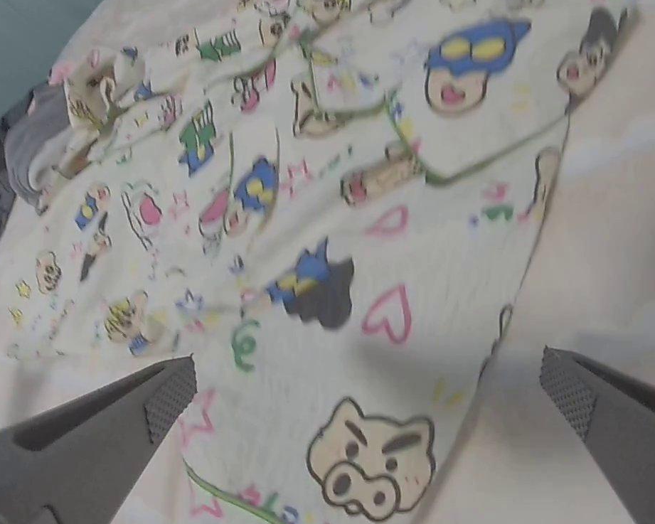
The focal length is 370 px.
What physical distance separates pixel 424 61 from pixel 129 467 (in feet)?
0.606

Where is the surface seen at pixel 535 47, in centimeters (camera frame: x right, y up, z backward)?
(8.9, 8.8, -12.4)

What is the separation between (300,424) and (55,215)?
1.190ft

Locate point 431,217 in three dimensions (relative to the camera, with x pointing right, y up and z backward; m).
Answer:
(0.044, 0.018, -0.152)

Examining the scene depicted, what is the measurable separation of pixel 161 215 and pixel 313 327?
0.558ft

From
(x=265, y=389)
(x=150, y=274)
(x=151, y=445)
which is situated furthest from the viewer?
(x=150, y=274)

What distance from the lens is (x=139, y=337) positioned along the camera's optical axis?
0.765ft

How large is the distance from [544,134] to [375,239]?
8.7cm

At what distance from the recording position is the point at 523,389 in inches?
4.69

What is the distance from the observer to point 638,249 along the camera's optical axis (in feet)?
0.353

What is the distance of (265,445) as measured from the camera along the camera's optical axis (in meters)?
0.161

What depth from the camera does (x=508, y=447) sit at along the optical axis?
0.116m

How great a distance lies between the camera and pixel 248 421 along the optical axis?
0.558 ft

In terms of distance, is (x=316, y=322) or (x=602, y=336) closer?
(x=602, y=336)

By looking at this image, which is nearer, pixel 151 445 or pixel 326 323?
pixel 151 445

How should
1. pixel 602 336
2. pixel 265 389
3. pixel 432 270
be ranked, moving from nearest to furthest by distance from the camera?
pixel 602 336 → pixel 432 270 → pixel 265 389

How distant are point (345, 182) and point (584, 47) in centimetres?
13.1

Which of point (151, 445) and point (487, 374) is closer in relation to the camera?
point (151, 445)

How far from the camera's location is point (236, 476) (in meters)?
0.165

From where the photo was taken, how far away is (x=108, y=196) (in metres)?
0.322

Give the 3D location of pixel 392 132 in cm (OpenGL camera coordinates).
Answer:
(3.0, 5.9, -16.1)

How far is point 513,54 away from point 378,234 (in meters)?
0.098

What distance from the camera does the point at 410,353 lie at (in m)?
0.142
